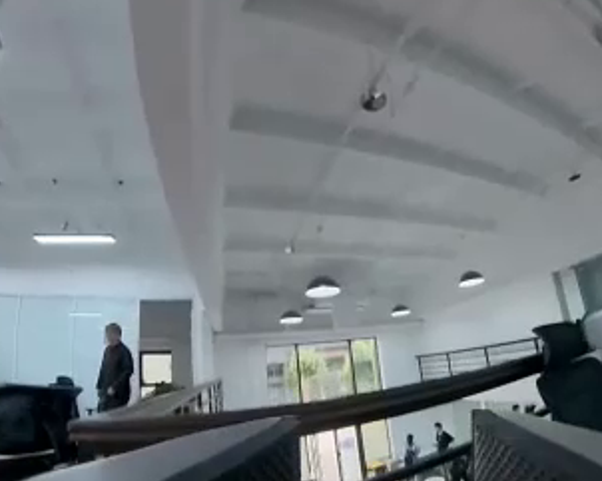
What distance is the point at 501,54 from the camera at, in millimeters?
roughly 2358 mm
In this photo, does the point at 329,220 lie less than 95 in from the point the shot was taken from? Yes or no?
no
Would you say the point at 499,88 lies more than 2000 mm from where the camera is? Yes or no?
yes
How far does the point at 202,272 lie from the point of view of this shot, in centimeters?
roughly 338.8 cm
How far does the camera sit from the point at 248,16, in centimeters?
roughly 231.8 cm
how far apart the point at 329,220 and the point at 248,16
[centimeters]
roughly 367.0 cm
